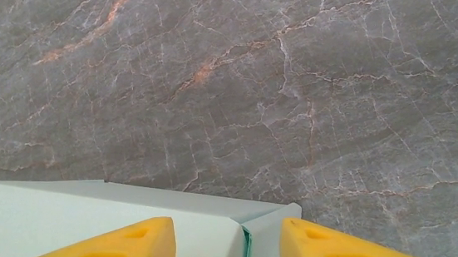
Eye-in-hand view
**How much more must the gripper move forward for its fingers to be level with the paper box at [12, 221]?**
0.039 metres.

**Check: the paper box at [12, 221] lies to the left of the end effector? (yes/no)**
Yes.

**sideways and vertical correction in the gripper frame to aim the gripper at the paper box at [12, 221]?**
Left by 0.096 metres, down by 0.035 metres.

